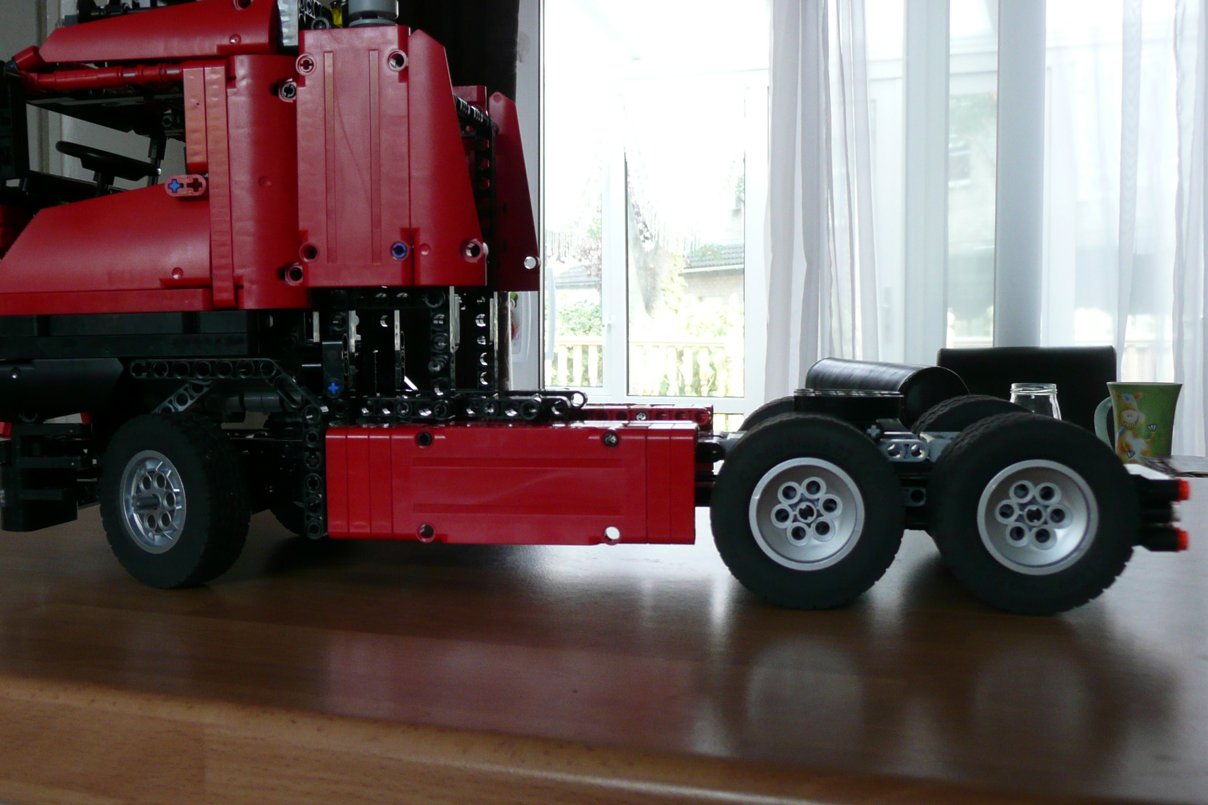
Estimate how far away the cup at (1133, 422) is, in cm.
195.0
